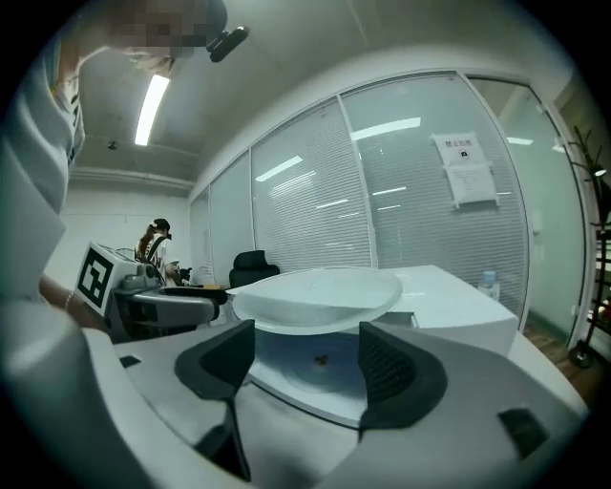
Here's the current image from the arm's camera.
If I drew a straight line from the plate at (315, 291) to the point at (369, 265), how long would it be in m?
=> About 0.71 metres
How much farther off is the point at (192, 190) than the plate at (315, 291) in m?
=> About 2.07 metres
Is the camera closer to the point at (194, 166) than to the point at (307, 145)? Answer yes or no.
=> No
Tell me how far into the scene the point at (180, 236) sits, measured from the camera. Measure in m.
=> About 2.32 metres
Tell me which of the point at (369, 265) and the point at (215, 257) is more distant from the lens.
=> The point at (215, 257)
